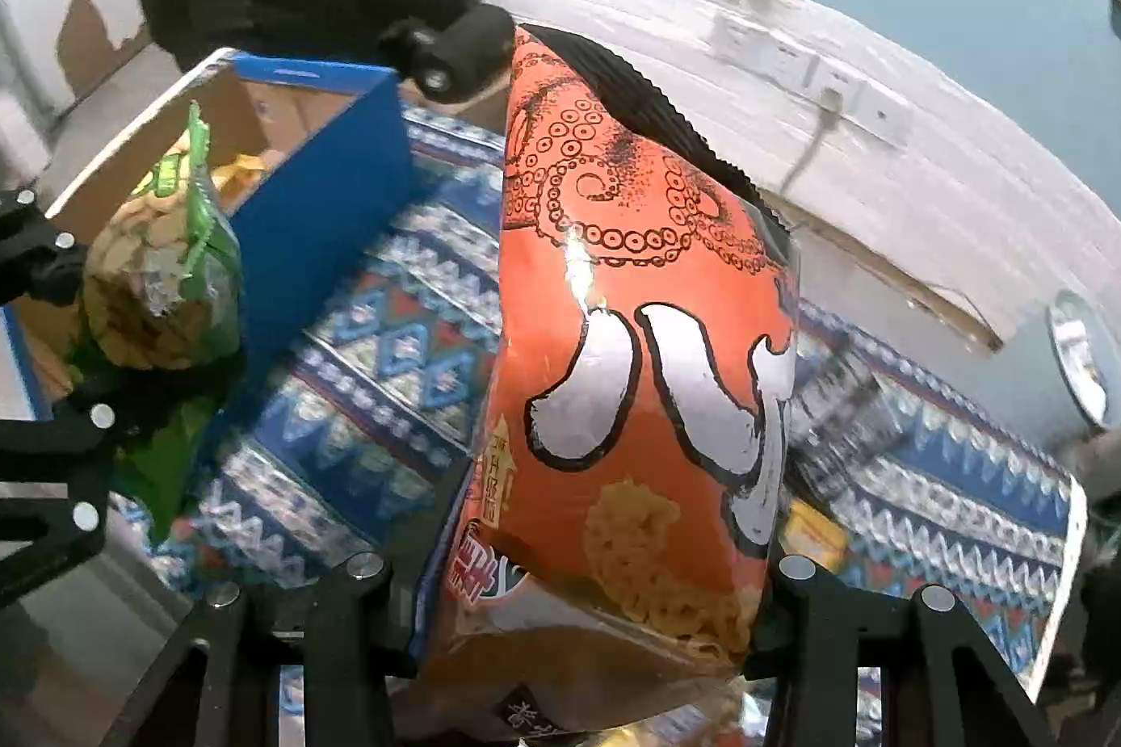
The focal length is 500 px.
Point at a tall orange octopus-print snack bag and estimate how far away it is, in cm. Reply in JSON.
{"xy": [618, 516], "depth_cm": 7.0}
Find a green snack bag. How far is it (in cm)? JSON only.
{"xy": [160, 279], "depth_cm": 8.0}
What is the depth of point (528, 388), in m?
0.076
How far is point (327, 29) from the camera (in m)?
0.614
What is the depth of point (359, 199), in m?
0.297
